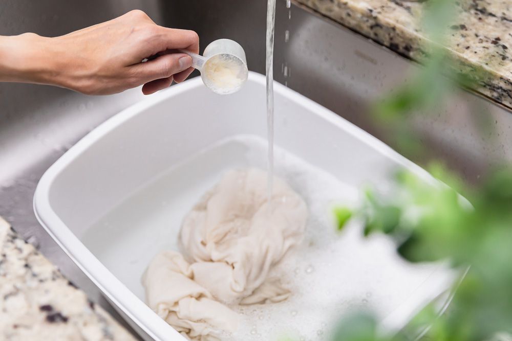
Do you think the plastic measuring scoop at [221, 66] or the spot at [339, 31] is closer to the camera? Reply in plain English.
Should be the plastic measuring scoop at [221, 66].

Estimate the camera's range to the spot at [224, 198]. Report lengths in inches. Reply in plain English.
The camera is 39.2 inches from the spot at [224, 198].

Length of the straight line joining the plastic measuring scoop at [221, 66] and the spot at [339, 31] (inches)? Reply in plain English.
Looks like 9.2 inches.

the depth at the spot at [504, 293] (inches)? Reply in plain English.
14.5 inches, roughly.

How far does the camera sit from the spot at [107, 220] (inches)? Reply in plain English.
I'd estimate 40.3 inches.

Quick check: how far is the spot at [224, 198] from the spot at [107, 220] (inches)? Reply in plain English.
Just about 6.0 inches.

